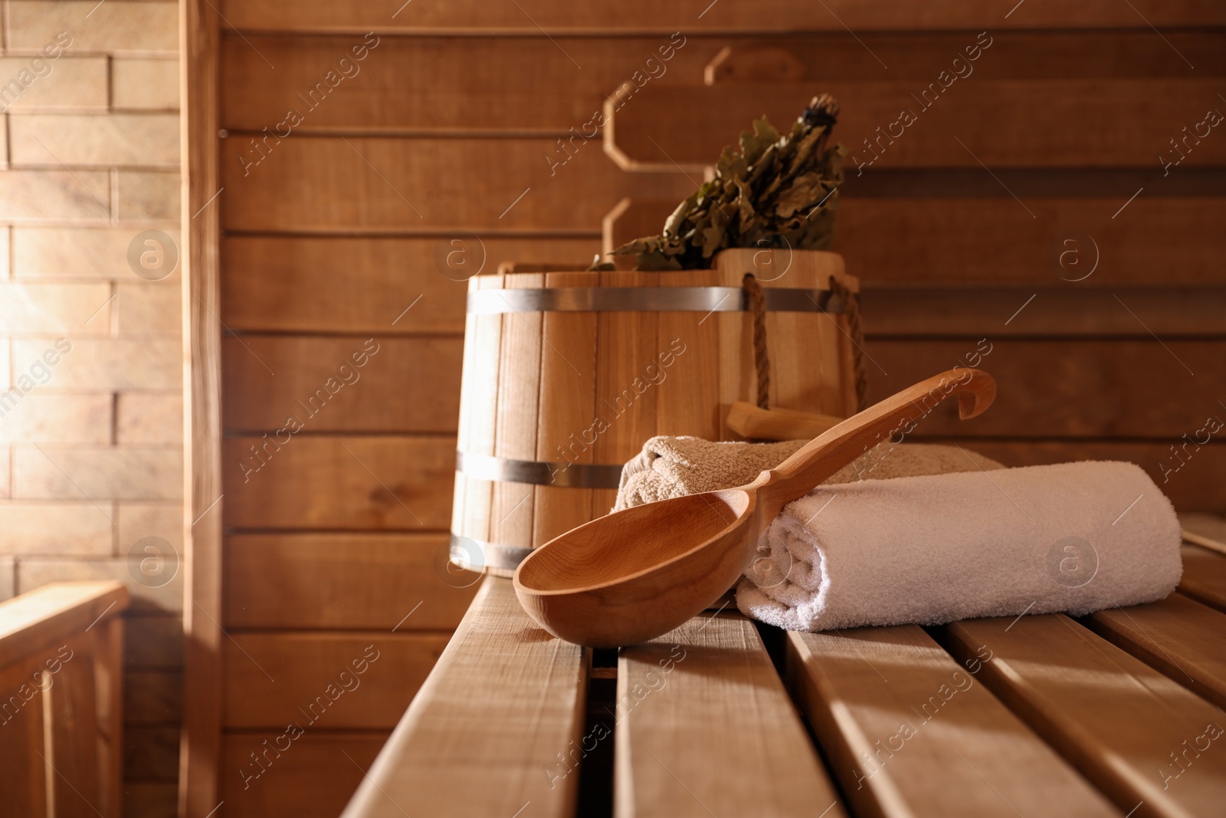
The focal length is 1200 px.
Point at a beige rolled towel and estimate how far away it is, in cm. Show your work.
Position in the image: (753, 458)
Endpoints: (624, 472), (996, 461)
Size in pixels = √((996 − 624)² + (472 − 461)²) = 372 px
Physical size ≈ 26.3 cm
Distance = focal length × physical size ÷ size in pixels = 1200 × 26.3 ÷ 372 = 84.8 cm
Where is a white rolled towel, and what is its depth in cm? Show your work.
Position in the image: (965, 550)
Endpoints: (748, 572), (1178, 527)
Size in pixels = √((1178 − 748)² + (572 − 527)²) = 432 px
Physical size ≈ 29.2 cm
Distance = focal length × physical size ÷ size in pixels = 1200 × 29.2 ÷ 432 = 81.1 cm
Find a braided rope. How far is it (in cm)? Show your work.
Position in the image: (759, 336)
Endpoints: (753, 274), (766, 407)
Size in pixels = √((766 − 753)² + (407 − 274)²) = 134 px
Physical size ≈ 10.5 cm
Distance = focal length × physical size ÷ size in pixels = 1200 × 10.5 ÷ 134 = 94.0 cm
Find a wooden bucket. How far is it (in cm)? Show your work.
Position in the image: (623, 382)
Endpoints: (457, 459), (855, 278)
Size in pixels = √((855 − 457)² + (459 − 278)²) = 437 px
Physical size ≈ 33.8 cm
Distance = focal length × physical size ÷ size in pixels = 1200 × 33.8 ÷ 437 = 92.8 cm
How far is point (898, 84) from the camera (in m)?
1.325
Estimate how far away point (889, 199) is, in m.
1.344
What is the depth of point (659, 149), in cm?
134.3
